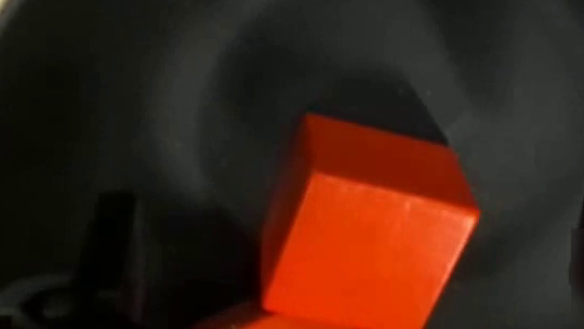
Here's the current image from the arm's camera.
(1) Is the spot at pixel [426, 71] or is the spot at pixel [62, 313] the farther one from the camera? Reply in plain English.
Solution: Between the spot at pixel [426, 71] and the spot at pixel [62, 313], the more distant from the lens is the spot at pixel [426, 71].
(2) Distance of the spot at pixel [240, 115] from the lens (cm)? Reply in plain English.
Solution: Measured from the camera, the spot at pixel [240, 115] is 18.0 centimetres away.
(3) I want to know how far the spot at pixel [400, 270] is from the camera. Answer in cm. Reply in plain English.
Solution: The spot at pixel [400, 270] lies at roughly 16.6 centimetres from the camera.
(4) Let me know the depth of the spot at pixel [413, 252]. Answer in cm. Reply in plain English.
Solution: From the lens, the spot at pixel [413, 252] is about 16.4 centimetres away.
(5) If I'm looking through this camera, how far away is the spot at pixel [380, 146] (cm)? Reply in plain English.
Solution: The spot at pixel [380, 146] sits 17.2 centimetres from the camera.
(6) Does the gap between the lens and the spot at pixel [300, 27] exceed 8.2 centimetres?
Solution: Yes
